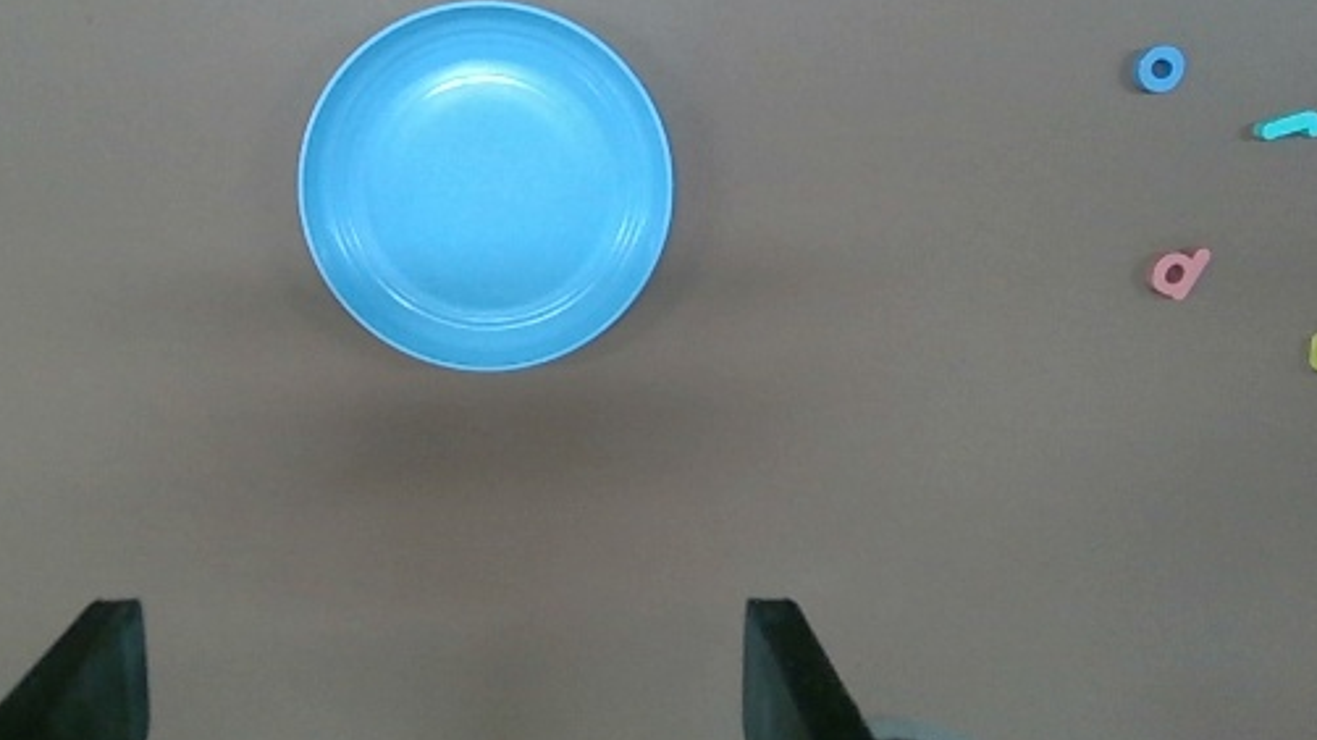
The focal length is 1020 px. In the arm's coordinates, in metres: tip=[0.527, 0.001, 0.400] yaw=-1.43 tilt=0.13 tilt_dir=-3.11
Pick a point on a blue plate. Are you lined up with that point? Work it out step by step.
Blue plate: at (484, 158)
Going straight down, the gripper lands at: (503, 196)
Error right in the picture ~ -0.009 m
Error up in the picture ~ 0.020 m
Picture right, in the arm's axes = (cos(yaw), sin(yaw)) = (cos(-1.43), sin(-1.43)) = (0.140, -0.990)
Picture up, in the arm's axes = (-sin(yaw), cos(yaw)) = (0.990, 0.140)
Move = error right * picture right + error up * picture up = -0.009 * (0.140, -0.990) + 0.020 * (0.990, 0.140) = (0.019, 0.012) m
New position = tip + move = (0.527, 0.001) + (0.019, 0.012) = (0.546, 0.013) m
Distance to move = sqrt(0.019**2 + 0.012**2) = 0.022 m
Lined up (within 0.02 m)? 0.022 >= 0.02, so no
